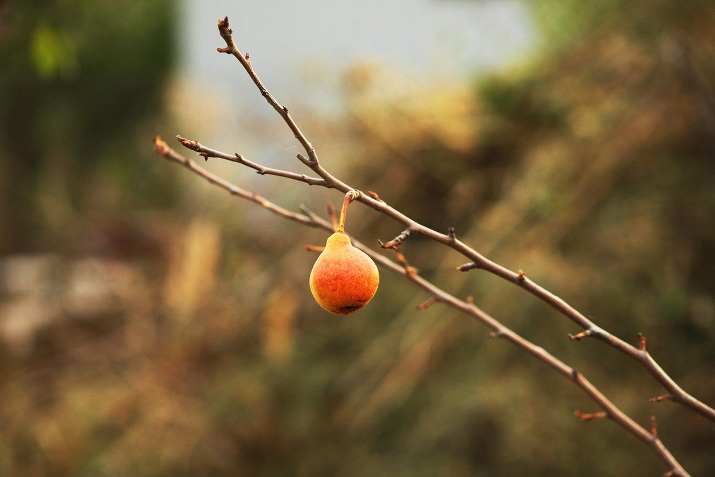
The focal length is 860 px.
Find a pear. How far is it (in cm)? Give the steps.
Location: (342, 273)
Endpoints: (344, 314), (345, 198)
Apparent size = √((345 - 344)² + (314 - 198)²) = 116 px
True size ≈ 7.3 cm
Distance from the camera = focal length · true size / apparent size = 860 · 7.3 / 116 = 54.1 cm
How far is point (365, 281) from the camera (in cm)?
54.2
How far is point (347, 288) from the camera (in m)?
0.539
